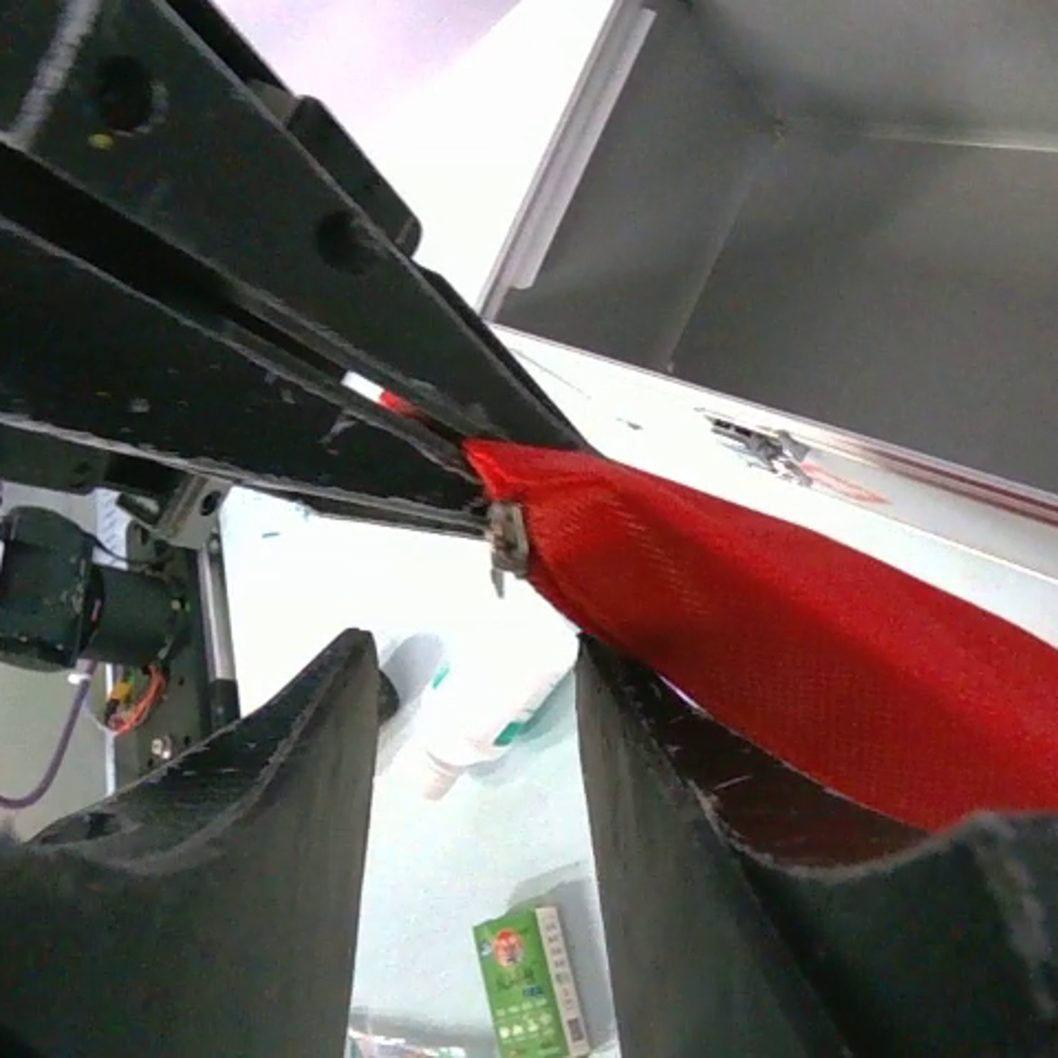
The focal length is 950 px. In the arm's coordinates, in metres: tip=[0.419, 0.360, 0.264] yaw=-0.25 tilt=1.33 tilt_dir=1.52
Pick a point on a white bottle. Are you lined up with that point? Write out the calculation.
White bottle: pixel (510, 651)
Where the gripper would land if it went straight down: (907, 786)
Offset right in the picture ~ -0.144 m
Offset up in the picture ~ 0.062 m
Picture right, in the arm's axes = (cos(yaw), sin(yaw)) = (cos(-0.25), sin(-0.25)) = (0.969, -0.247)
Picture up, in the arm's axes = (-sin(yaw), cos(yaw)) = (0.247, 0.969)
Move = offset right * picture right + offset up * picture up = -0.144 * (0.969, -0.247) + 0.062 * (0.247, 0.969) = (-0.124, 0.096) m
Target = tip + move = (0.419, 0.360) + (-0.124, 0.096) = (0.295, 0.456) m
Length of the move = sqrt((-0.124)**2 + 0.096**2) = 0.157 m
Lined up (within 0.02 m)? 0.157 >= 0.02, so no
